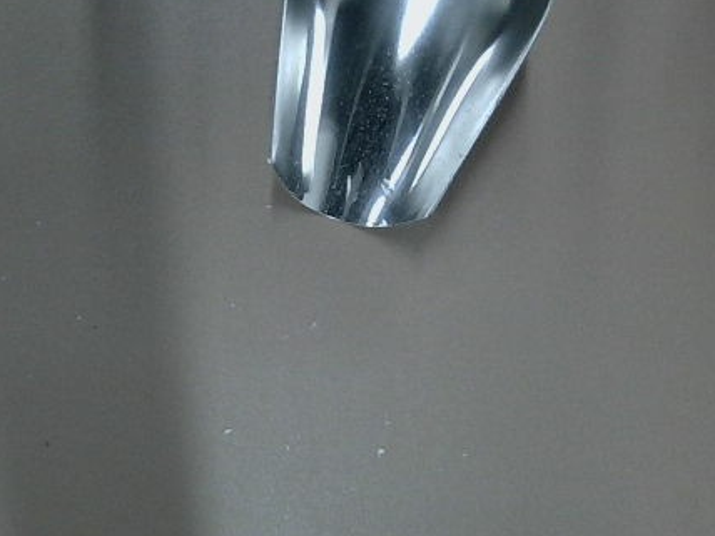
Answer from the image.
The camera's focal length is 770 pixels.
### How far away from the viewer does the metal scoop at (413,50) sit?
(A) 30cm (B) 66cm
(A)

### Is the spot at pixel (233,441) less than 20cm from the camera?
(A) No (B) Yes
(A)

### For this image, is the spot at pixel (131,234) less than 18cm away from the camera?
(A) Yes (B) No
(B)

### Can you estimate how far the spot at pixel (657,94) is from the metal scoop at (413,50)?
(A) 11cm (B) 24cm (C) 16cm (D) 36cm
(A)

